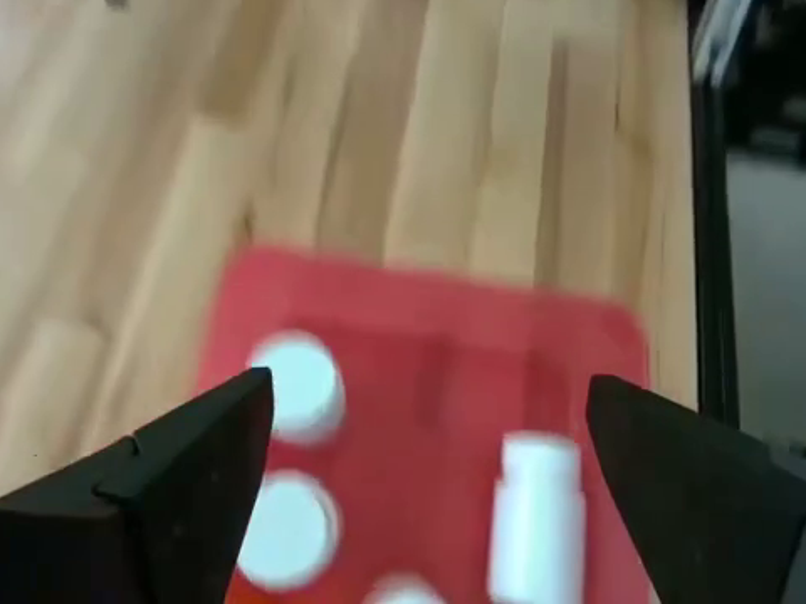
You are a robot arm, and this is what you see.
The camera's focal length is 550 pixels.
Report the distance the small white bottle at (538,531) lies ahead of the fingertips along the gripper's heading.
Looks like 8.8 centimetres.
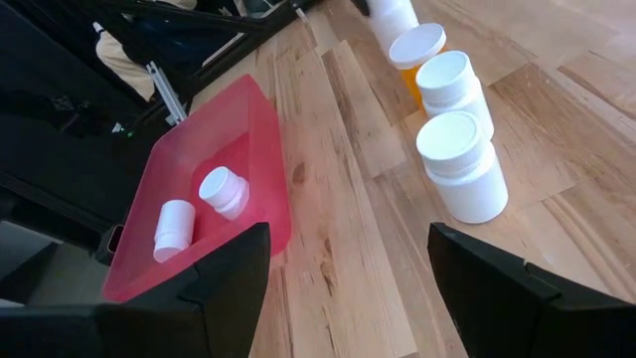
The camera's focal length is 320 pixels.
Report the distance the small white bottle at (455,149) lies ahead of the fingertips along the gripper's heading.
Looks like 7.1 centimetres.
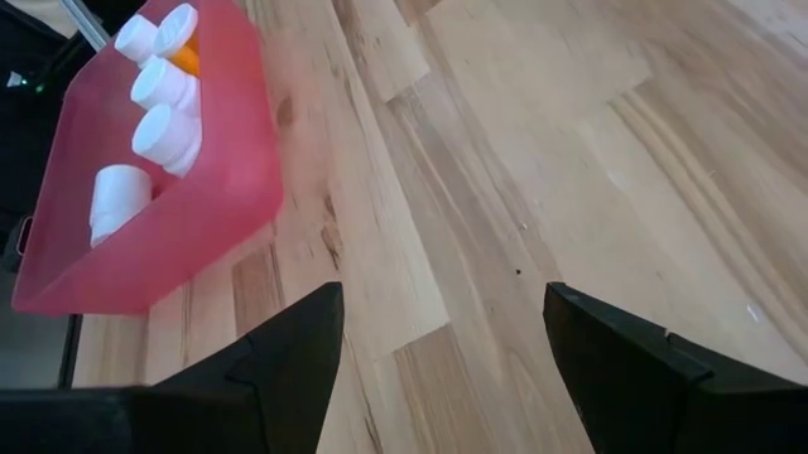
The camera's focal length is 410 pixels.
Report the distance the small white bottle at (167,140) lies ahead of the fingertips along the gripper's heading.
Looks like 14.9 centimetres.
